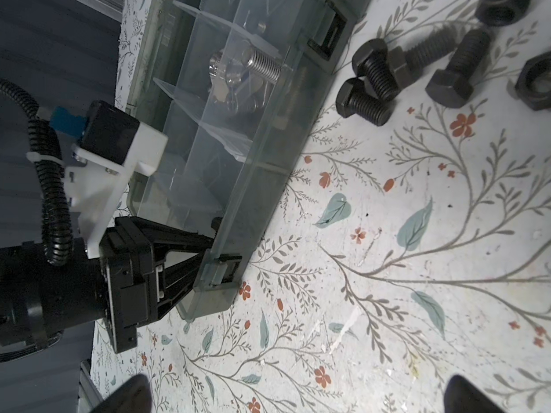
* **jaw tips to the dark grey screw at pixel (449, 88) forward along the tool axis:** 101 mm
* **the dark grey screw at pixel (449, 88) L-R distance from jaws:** 79 mm to the right
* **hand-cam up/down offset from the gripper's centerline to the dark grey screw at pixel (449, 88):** 77 mm up
